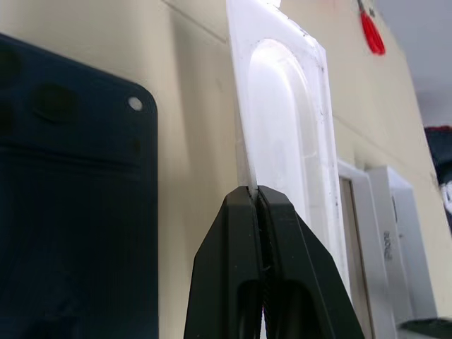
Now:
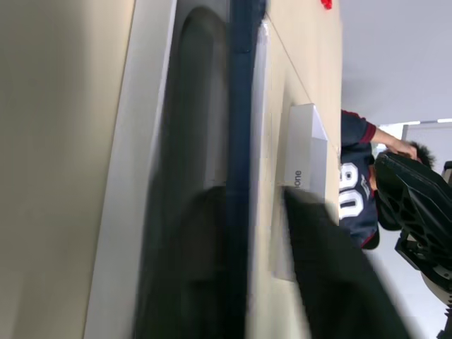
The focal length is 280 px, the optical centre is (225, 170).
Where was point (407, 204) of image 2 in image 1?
out of view
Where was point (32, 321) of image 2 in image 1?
out of view
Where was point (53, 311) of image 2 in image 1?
out of view
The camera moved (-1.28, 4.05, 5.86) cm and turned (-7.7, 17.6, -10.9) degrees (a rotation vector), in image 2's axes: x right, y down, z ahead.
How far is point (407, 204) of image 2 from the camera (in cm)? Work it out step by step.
In image 1: out of view, so can't triangulate
Estimated depth ~ 14.7 cm
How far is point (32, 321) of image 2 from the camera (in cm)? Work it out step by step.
In image 1: out of view, so can't triangulate
Estimated depth ~ 7.7 cm
